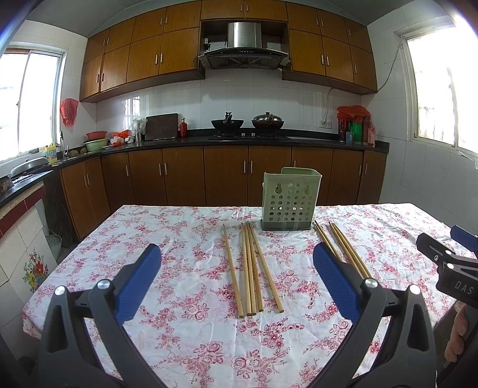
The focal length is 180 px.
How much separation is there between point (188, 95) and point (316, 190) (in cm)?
198.3

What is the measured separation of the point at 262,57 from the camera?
4.550ft

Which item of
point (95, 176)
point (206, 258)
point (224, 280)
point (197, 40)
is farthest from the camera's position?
point (95, 176)

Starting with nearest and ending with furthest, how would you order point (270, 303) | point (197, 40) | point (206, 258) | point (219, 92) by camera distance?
point (270, 303) < point (206, 258) < point (197, 40) < point (219, 92)

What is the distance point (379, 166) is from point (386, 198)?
36.2 cm

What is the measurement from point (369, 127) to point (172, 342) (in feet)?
7.328

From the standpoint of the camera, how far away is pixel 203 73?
169.8 centimetres

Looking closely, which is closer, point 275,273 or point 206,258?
point 275,273

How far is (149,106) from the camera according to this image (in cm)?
187.0

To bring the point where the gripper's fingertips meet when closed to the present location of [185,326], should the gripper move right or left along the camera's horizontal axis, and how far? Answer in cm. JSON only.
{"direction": "left", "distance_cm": 7.0}

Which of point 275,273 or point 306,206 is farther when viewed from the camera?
point 306,206

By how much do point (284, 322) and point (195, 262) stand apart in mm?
193

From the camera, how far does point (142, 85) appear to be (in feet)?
5.414

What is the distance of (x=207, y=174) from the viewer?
1573mm

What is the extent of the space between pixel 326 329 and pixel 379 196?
2.113 metres

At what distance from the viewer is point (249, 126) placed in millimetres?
1965

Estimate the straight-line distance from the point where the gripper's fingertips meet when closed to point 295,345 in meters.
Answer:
0.173

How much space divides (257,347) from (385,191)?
2141mm

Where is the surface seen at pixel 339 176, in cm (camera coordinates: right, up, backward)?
(98.6, 17.9, -157.7)

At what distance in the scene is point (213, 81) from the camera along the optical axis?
179.3 centimetres

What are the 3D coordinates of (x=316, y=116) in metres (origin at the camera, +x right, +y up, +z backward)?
(0.928, 0.930, -1.913)

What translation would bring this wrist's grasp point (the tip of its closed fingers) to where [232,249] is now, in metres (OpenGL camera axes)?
(-0.011, -0.078, -0.237)

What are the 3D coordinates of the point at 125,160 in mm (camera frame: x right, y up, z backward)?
(-1085, 331, -1516)

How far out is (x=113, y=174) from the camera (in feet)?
5.129

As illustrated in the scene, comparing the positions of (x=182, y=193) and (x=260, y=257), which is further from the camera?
(x=182, y=193)

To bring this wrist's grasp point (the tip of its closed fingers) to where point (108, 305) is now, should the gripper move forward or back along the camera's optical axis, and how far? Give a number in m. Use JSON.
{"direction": "back", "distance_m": 0.080}

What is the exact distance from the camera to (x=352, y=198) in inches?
65.18
